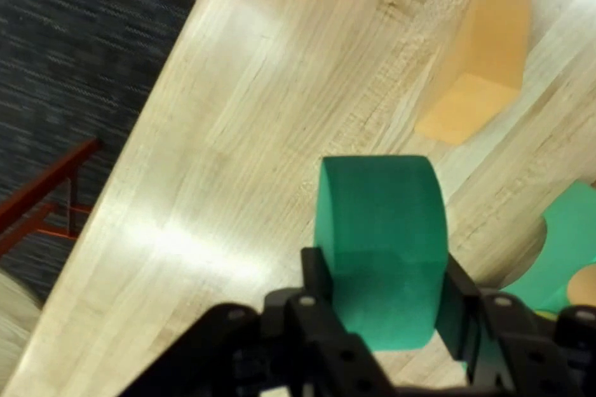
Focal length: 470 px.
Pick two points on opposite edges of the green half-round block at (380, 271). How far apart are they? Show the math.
True size ~ 6.6 cm
Opposite edges: (380, 155), (380, 350)
Size in the image = 350 - 155 = 195 px
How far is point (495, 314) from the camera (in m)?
0.120
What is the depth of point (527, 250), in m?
0.392
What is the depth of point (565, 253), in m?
0.323
